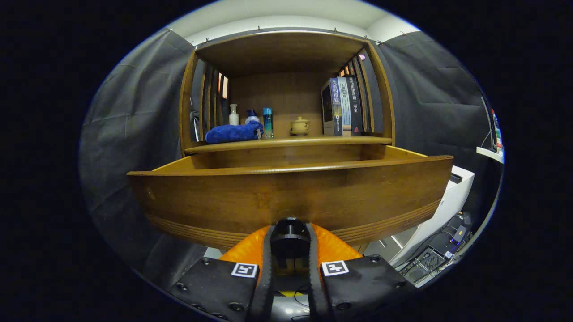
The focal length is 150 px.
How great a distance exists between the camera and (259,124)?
0.601 meters

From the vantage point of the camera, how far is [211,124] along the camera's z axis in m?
0.508

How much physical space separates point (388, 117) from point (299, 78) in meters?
0.542

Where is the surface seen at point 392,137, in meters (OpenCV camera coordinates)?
(0.280, -0.093, 0.322)

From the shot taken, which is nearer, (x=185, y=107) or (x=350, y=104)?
(x=185, y=107)

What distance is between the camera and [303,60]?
49.0cm

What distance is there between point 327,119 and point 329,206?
538mm

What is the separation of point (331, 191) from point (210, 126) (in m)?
0.551

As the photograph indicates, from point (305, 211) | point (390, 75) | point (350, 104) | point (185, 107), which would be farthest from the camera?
point (390, 75)

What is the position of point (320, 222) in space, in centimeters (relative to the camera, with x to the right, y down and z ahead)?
(3.3, 6.9, 14.8)

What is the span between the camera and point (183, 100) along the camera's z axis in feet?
0.979

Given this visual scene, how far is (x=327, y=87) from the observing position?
1.652ft

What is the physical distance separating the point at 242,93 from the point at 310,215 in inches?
31.10

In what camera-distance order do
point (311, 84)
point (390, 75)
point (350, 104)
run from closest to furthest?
point (350, 104)
point (311, 84)
point (390, 75)

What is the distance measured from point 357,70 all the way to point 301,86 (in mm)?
318

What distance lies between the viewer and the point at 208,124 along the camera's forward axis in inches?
19.14

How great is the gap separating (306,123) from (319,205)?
1.870ft

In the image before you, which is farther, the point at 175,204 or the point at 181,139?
the point at 181,139

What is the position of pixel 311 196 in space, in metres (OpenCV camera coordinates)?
(0.020, 0.033, 0.137)

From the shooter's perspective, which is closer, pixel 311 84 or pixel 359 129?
pixel 359 129

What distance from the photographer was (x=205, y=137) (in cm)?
43.7

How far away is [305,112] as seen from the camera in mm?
697

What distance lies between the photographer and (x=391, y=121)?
31.1 cm
